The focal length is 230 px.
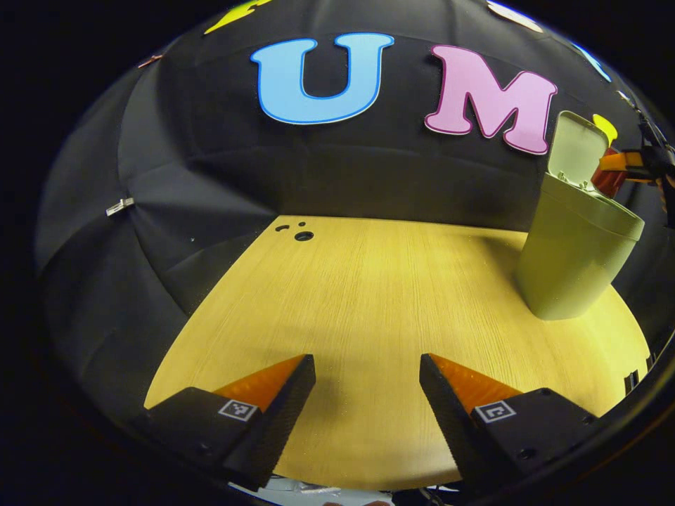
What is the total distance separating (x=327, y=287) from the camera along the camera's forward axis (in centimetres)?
45.4

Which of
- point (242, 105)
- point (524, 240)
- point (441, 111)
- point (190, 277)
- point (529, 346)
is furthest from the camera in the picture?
point (190, 277)

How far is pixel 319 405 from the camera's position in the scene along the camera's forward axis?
23.3 cm

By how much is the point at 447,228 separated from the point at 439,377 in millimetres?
652

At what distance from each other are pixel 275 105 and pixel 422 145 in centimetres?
37.7

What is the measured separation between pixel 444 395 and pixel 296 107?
607 mm

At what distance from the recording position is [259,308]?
0.40 meters

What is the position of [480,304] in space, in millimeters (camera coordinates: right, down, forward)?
(280, 116, 368)

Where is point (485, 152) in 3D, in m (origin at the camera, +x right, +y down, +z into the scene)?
(0.356, -0.290, 0.418)

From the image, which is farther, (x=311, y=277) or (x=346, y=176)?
(x=346, y=176)

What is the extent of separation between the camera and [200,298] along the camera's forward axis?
718 mm

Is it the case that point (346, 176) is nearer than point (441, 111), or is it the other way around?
point (441, 111)

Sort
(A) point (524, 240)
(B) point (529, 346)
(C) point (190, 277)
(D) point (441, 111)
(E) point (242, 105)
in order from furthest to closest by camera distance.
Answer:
(C) point (190, 277), (A) point (524, 240), (E) point (242, 105), (D) point (441, 111), (B) point (529, 346)

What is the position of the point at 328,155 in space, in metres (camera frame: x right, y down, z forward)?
(-0.028, -0.283, 0.528)

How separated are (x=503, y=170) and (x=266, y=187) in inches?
26.43

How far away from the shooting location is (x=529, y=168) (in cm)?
39.1

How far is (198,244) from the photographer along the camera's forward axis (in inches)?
26.69

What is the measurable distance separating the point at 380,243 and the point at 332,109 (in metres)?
0.41

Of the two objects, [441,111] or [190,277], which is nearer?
[441,111]

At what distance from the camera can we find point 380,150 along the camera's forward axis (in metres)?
0.49

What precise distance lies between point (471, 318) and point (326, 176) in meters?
0.52

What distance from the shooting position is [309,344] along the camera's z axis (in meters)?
0.33

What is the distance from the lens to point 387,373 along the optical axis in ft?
0.89
